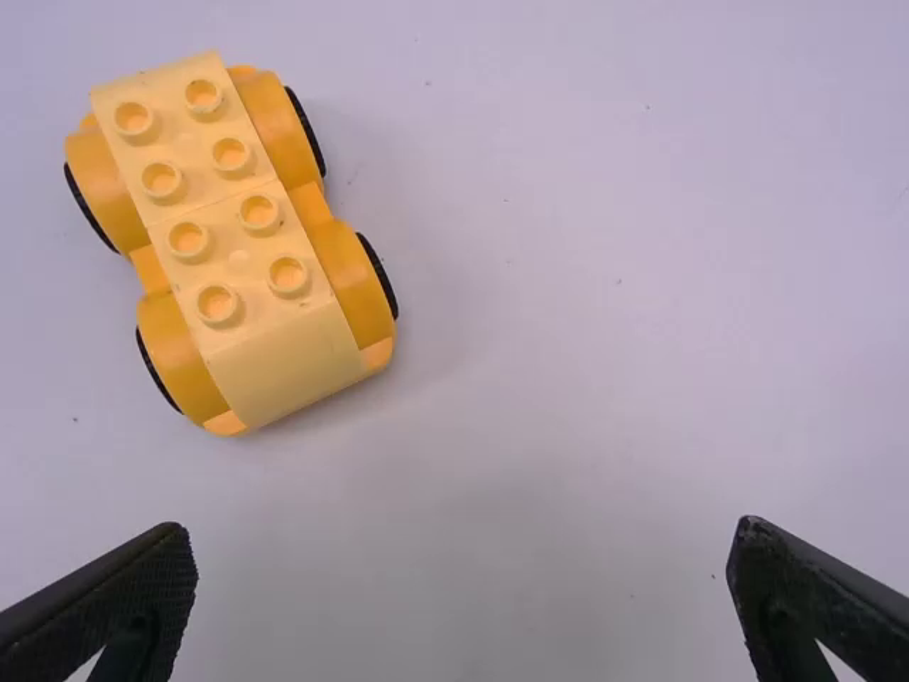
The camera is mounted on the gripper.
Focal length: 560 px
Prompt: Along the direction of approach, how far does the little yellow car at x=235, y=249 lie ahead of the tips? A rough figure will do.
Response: 5 cm

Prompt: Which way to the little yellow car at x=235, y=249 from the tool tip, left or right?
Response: left

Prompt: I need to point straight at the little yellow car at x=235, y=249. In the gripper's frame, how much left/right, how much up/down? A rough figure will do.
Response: left: 5 cm, up: 4 cm

